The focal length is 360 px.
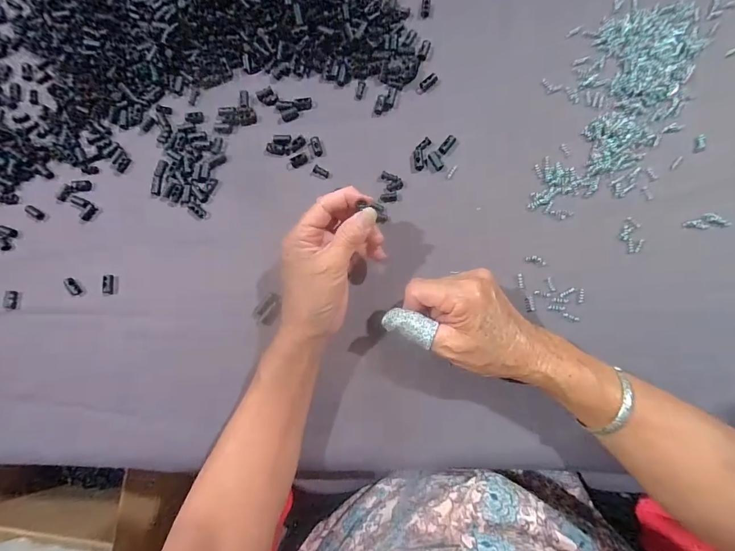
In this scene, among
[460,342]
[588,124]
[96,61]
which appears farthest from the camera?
[96,61]

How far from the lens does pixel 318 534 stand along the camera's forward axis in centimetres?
37.3

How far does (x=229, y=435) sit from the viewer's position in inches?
11.35

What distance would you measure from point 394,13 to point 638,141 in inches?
10.99

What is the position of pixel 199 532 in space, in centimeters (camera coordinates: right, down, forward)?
(-12.6, 19.3, 26.8)

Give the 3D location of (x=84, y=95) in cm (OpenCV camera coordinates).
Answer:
(-31.7, -20.2, 40.0)

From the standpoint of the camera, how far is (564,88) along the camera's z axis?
361mm

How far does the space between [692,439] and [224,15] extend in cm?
56.1

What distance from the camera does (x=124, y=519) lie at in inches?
21.75

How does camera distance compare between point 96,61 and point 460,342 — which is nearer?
point 460,342

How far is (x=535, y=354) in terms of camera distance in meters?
0.269

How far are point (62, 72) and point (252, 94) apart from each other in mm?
224

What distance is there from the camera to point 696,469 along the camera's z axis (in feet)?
0.819

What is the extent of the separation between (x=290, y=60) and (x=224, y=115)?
9.3cm

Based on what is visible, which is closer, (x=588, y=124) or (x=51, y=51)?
(x=588, y=124)

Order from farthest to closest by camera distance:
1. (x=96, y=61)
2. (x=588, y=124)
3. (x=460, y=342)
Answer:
1. (x=96, y=61)
2. (x=588, y=124)
3. (x=460, y=342)

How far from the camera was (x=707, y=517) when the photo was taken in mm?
246

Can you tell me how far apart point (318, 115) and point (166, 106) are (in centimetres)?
17.2

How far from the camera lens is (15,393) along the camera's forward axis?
302mm

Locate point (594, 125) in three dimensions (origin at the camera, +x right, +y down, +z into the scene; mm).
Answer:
(223, -147, 350)

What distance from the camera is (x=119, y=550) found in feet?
1.805

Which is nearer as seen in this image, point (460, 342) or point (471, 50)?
point (460, 342)

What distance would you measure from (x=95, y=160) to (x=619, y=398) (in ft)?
1.808
